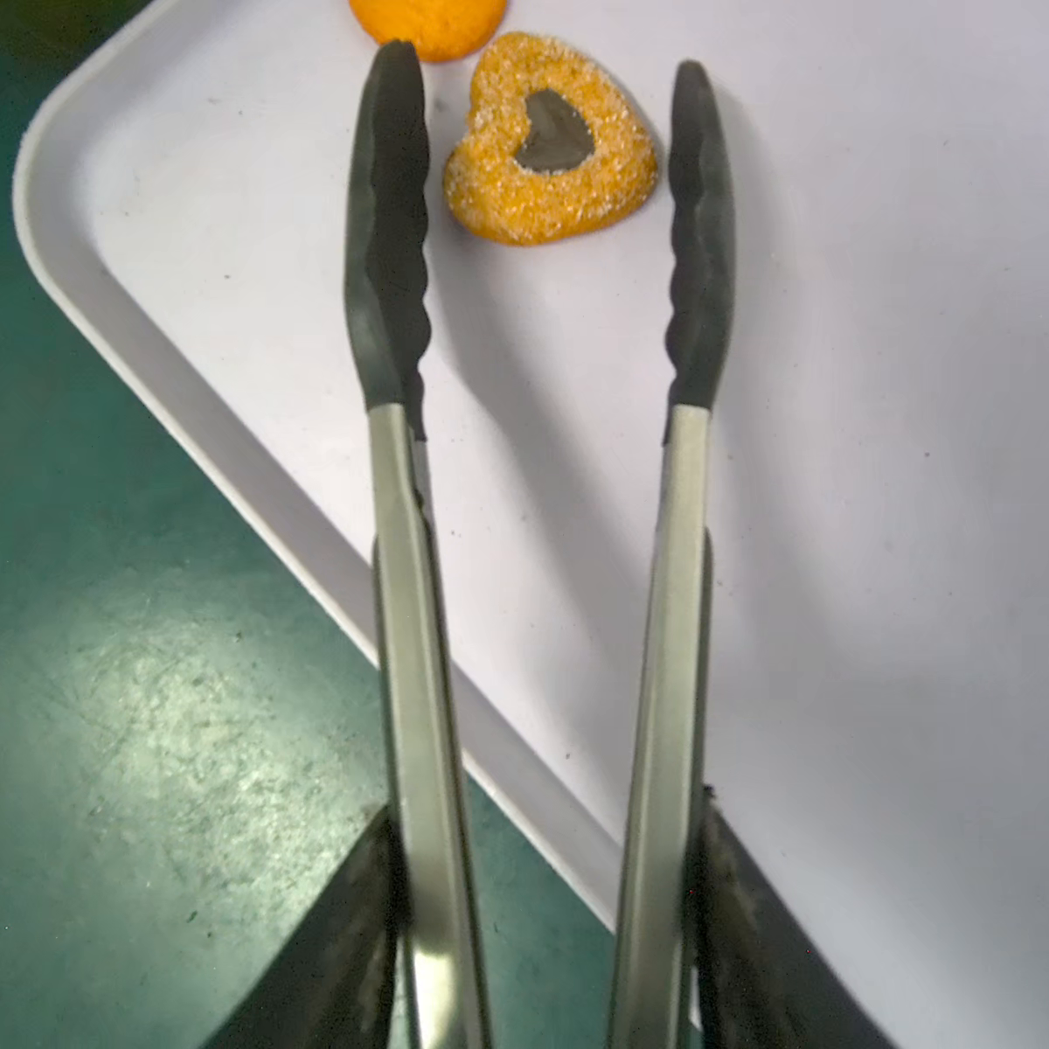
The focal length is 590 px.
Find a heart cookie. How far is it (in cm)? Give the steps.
Location: (549, 172)
Endpoints: (529, 243), (586, 57)
Span in pixels = sqrt((586 - 529)^2 + (243 - 57)^2) = 195 px
True span ≈ 4.7 cm
Distance = focal length * true span / span in pixels = 590 * 4.7 / 195 = 14.2 cm
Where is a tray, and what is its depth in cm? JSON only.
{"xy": [1033, 770], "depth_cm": 15.0}
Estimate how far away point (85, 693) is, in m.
0.146
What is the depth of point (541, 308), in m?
0.154
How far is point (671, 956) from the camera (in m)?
0.074
